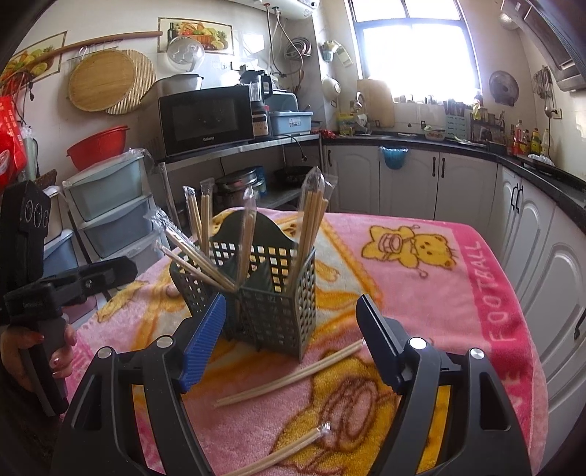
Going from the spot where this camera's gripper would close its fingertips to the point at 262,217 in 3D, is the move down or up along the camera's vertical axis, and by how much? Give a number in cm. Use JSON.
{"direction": "up", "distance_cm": 6.4}

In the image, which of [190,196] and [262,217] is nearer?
[262,217]

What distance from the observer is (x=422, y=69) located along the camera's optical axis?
49.76 inches

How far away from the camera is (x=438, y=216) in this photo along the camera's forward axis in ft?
4.117

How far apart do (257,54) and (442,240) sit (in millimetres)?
1783

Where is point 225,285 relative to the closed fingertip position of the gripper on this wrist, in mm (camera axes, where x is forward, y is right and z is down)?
(119, -77, 15)

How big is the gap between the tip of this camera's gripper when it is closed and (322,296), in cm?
22.9

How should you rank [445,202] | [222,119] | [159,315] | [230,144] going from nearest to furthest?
[159,315], [222,119], [230,144], [445,202]

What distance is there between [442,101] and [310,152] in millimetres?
1256

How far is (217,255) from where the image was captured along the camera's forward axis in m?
0.315

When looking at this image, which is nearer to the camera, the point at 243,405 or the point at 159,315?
the point at 243,405

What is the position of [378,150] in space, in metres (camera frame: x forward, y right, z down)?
(1.315, 0.578, -0.596)

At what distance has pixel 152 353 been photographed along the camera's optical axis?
0.068 meters

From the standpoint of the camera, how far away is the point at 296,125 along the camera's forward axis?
135.8cm

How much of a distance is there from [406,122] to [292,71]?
1.060m

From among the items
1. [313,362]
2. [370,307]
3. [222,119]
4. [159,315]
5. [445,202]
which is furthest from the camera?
[445,202]

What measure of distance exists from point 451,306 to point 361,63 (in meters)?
2.241

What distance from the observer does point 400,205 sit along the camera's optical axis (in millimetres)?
1401

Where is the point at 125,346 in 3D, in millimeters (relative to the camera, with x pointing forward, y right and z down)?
(266, -274, 175)

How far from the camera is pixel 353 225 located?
22.09 inches

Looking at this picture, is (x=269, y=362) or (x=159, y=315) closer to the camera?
(x=269, y=362)

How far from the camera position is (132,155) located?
60.4 cm

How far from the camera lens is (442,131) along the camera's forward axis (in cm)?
123.9

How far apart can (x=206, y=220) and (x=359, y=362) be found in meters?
0.273

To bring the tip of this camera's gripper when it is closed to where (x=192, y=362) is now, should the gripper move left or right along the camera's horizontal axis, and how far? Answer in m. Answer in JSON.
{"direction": "left", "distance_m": 0.040}

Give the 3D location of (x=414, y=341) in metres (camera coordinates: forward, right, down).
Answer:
(0.073, 0.049, 0.040)

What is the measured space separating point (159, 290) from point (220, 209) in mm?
871
